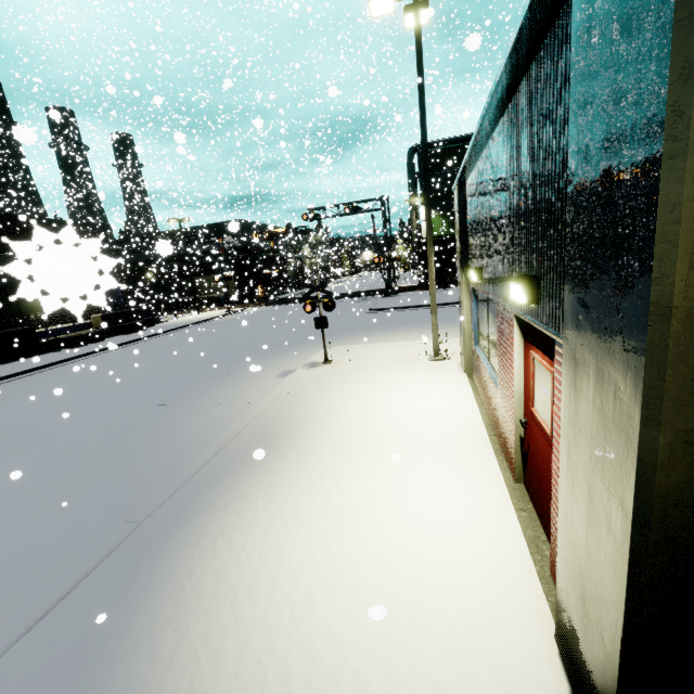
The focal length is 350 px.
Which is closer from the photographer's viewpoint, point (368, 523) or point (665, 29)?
point (665, 29)

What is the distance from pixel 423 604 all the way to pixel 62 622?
3.65 m

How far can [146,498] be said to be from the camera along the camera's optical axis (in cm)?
583

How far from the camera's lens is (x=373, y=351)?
13016mm

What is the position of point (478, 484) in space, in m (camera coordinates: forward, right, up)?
(4.91, 1.86, -1.94)

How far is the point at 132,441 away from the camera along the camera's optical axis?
325 inches

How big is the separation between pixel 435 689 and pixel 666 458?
8.29 feet

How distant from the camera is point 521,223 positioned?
392cm

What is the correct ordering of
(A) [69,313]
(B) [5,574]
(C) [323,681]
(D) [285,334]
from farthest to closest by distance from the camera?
(A) [69,313], (D) [285,334], (B) [5,574], (C) [323,681]

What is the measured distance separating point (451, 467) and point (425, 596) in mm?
2236

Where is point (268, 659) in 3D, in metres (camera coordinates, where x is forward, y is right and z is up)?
(2.98, -0.67, -2.69)

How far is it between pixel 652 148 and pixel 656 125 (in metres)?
0.07

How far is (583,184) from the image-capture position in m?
1.89

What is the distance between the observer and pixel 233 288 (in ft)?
143

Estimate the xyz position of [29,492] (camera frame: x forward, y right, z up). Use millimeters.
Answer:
(6559, -5995, -2757)

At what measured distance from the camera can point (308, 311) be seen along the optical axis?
38.0 feet

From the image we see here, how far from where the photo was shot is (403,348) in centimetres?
1297

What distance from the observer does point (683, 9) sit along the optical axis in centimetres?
115

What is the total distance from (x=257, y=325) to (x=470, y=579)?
2366cm

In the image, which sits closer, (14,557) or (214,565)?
(214,565)

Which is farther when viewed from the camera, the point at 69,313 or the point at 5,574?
the point at 69,313

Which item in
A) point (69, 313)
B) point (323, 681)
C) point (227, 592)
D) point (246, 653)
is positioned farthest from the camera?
point (69, 313)

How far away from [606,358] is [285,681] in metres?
3.37
